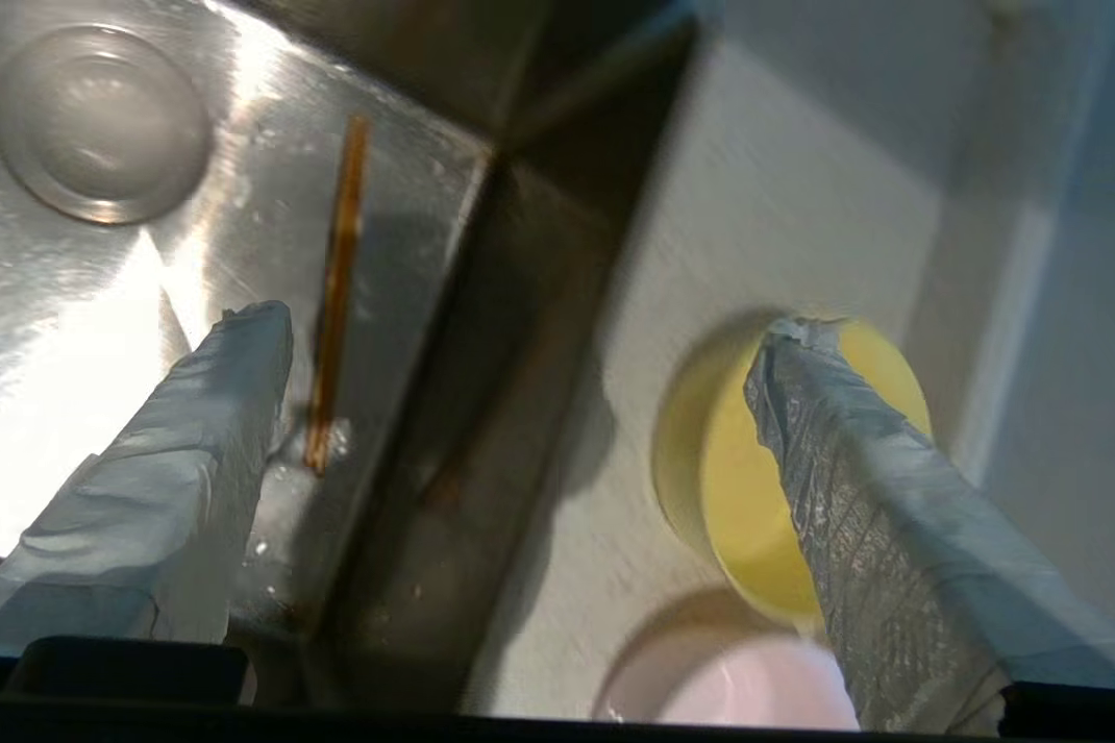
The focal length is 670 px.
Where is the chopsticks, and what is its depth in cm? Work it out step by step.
Location: (340, 281)
Edges: (312, 471), (361, 116)
Span in pixels = √((361 − 312)² + (471 − 116)²) = 358 px
Real span ≈ 24.7 cm
Depth = focal length × real span ÷ span in pixels = 670 × 24.7 ÷ 358 = 46.2 cm
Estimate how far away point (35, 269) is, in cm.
40.2
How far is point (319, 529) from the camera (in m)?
0.452
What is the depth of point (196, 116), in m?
0.431
